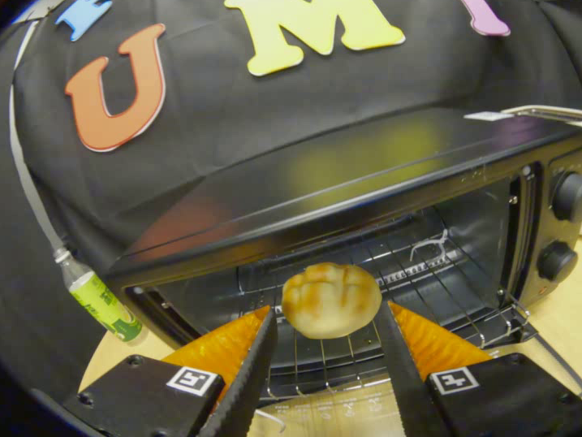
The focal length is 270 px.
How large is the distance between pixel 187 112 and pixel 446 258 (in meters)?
0.51

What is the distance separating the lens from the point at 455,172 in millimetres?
92

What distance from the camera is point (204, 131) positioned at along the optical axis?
462 mm

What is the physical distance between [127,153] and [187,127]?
0.520ft

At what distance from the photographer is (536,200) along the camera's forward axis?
0.10 metres

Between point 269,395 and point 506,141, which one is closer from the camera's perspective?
point 506,141

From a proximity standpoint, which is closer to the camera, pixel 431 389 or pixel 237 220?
pixel 431 389

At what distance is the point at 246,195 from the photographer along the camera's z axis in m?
0.17

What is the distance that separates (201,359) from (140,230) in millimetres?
539

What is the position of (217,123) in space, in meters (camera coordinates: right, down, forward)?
(-0.144, -0.200, 0.458)

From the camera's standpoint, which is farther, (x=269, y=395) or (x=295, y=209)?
(x=269, y=395)

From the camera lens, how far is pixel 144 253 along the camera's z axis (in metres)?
0.13

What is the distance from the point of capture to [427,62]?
0.40 metres

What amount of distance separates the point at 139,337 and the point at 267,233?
40.1 centimetres

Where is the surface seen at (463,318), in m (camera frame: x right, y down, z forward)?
(0.141, 0.099, 0.175)

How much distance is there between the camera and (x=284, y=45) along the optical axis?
1.357 feet

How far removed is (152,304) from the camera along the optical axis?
0.447 feet
